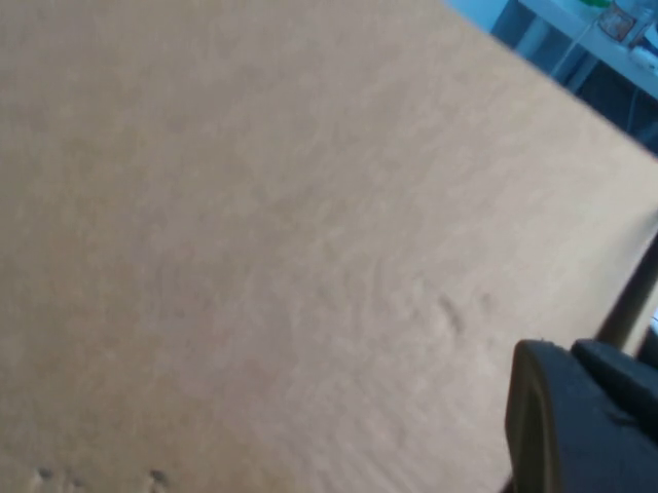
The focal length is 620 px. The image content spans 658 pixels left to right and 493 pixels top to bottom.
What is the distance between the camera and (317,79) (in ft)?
0.67

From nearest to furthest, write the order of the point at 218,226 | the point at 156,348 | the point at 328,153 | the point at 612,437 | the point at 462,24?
the point at 612,437, the point at 156,348, the point at 218,226, the point at 328,153, the point at 462,24

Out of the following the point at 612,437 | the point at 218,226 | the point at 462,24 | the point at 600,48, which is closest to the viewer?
the point at 612,437

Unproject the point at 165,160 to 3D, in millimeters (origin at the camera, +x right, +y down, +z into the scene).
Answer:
(-43, -24, 165)

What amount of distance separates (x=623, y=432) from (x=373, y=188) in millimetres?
112

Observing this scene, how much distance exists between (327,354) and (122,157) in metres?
0.07

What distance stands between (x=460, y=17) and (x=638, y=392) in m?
0.20

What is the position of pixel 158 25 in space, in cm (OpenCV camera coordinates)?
(-5.3, -7.0, 19.4)

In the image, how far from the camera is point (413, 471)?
139 millimetres

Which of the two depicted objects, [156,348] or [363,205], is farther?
[363,205]

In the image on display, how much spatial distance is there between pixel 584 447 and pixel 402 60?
0.18 metres

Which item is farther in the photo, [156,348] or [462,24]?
[462,24]

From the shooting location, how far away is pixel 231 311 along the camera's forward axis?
0.476ft

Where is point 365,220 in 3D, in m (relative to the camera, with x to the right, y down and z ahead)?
(0.010, -0.009, 0.176)

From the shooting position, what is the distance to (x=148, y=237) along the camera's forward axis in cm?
14.9

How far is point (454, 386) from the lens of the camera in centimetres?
15.5

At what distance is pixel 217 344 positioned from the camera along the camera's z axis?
13.9 centimetres

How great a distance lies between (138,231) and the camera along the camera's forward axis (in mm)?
149

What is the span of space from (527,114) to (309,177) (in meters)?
0.10

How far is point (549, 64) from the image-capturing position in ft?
3.76

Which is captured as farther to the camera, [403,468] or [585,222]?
[585,222]

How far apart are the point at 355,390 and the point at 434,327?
3.1 cm

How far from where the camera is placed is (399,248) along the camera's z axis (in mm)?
175
